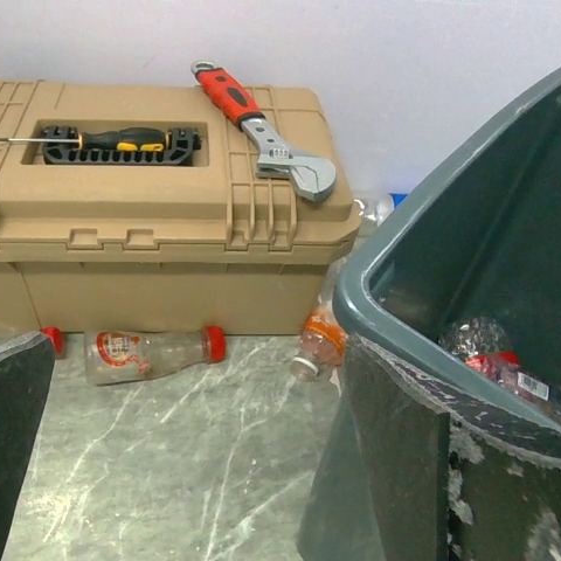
<question>If this photo were flipped left-to-right, on which side would the tan toolbox @ (154, 248) appear, left or right?</question>
<answer>Right</answer>
<question>From the camera's view, which side of the gripper is the red-labelled bottle @ (126, 357) on, right or left?</question>
<answer>Left</answer>
<question>Suppose the red-labelled bottle @ (126, 357) gets flicked horizontally so it crosses the whole picture before leaving. Does it go right or left?</question>
<answer>Right</answer>
